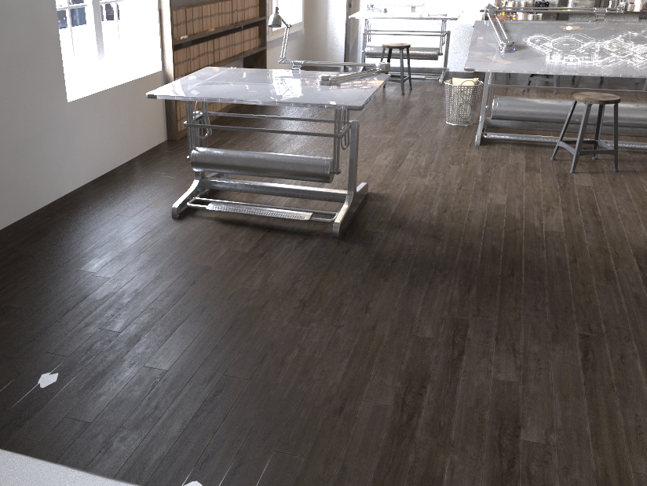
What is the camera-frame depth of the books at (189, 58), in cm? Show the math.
Edge pixels: (190, 45), (190, 72)
Real span across the line of sight ≈ 24.9 cm
Apparent span = 72 - 45 = 27 px
Focal length ≈ 700 px
Depth = focal length * real span / apparent span = 700 * 24.9 / 27 = 645.6 cm
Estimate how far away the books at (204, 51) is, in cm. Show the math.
Edge pixels: (204, 41), (204, 66)
Real span across the line of sight ≈ 24.9 cm
Apparent span = 66 - 41 = 25 px
Depth = focal length * real span / apparent span = 700 * 24.9 / 25 = 697.2 cm
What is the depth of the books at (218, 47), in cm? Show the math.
Edge pixels: (217, 38), (217, 62)
Real span across the line of sight ≈ 24.3 cm
Apparent span = 62 - 38 = 24 px
Depth = focal length * real span / apparent span = 700 * 24.3 / 24 = 708.8 cm
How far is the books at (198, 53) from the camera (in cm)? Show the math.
Edge pixels: (199, 43), (198, 69)
Real span across the line of sight ≈ 24.7 cm
Apparent span = sqrt((199 - 198)^2 + (69 - 43)^2) = 26 px
Depth = focal length * real span / apparent span = 700 * 24.7 / 26 = 665.0 cm
